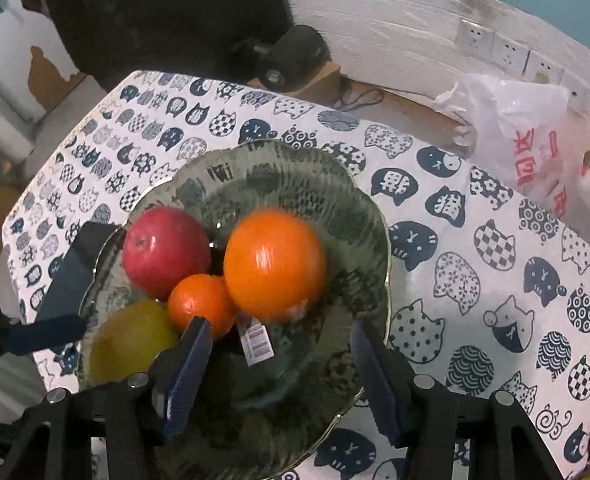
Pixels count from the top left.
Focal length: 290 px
Input: the depth at the spot at pixel (x=265, y=285)?
Output: It's 15 cm away.
Input: Estimate depth: the spot at pixel (x=437, y=444).
Output: Close to 5 cm.
Input: Give me the range from the camera to the spot at pixel (x=307, y=13).
Output: 67 cm, roughly.
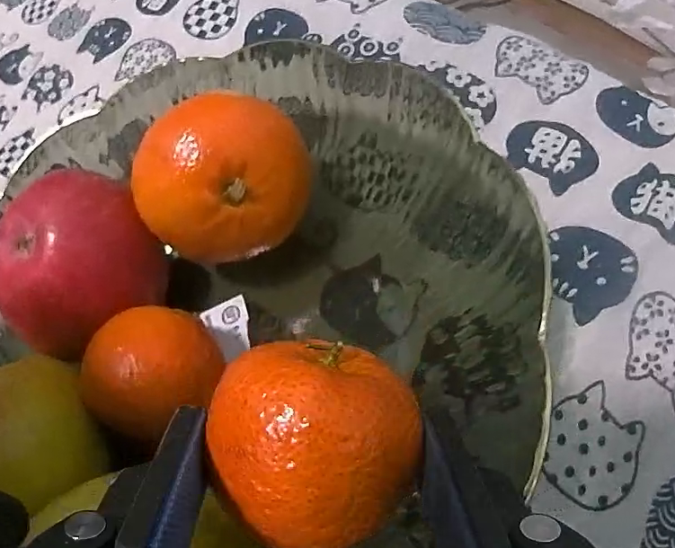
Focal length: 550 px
Input: the depth at the spot at pixel (x=598, y=7)?
Output: It's 67 cm away.
Input: Estimate depth: the spot at pixel (x=489, y=483).
Output: Close to 9 cm.
Input: Give me the range from the camera to the spot at pixel (x=368, y=13).
Output: 25 cm, roughly.
